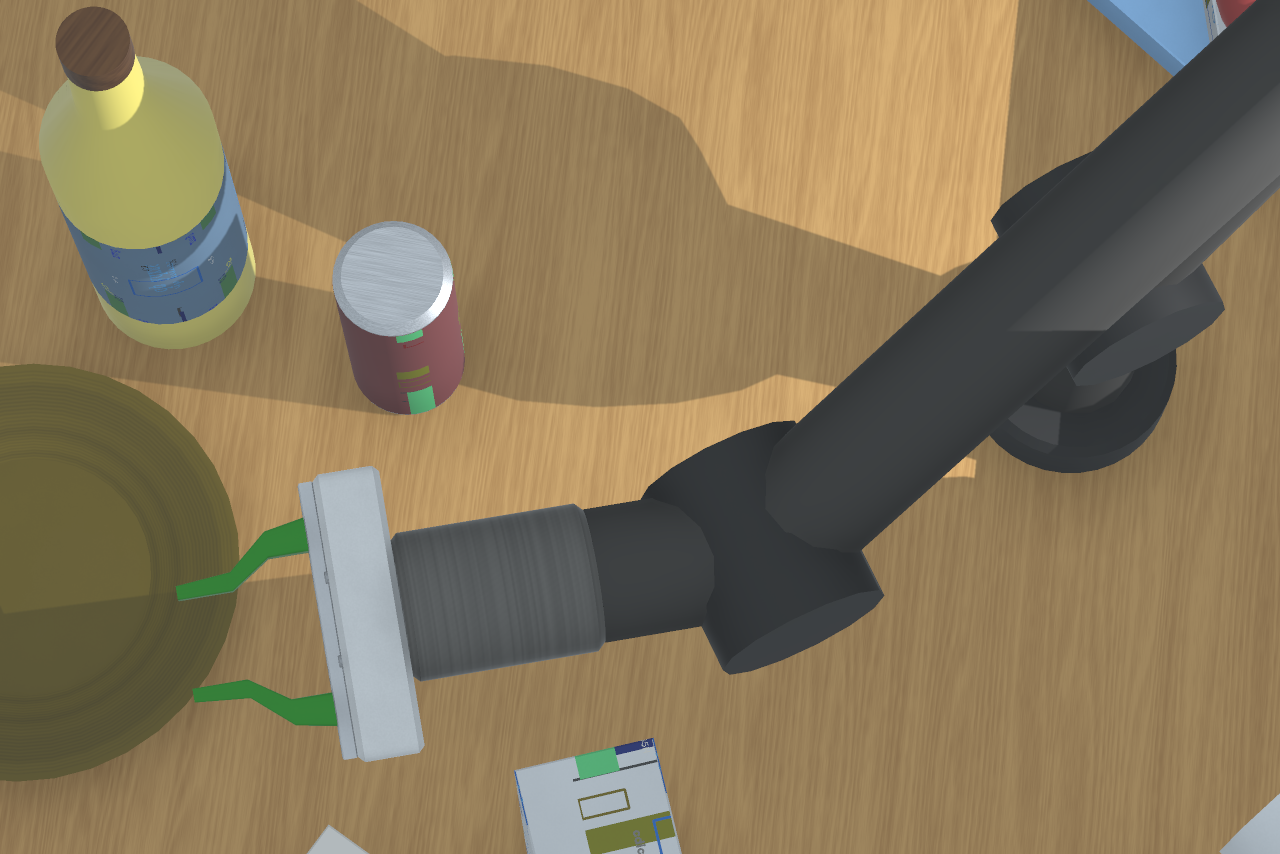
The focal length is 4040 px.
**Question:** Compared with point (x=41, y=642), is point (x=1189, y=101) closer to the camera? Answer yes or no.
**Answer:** yes

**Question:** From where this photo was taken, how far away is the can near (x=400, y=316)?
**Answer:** 1.77 meters

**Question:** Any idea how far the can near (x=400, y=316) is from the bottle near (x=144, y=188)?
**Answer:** 0.13 meters

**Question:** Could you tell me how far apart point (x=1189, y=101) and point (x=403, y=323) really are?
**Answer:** 0.40 meters

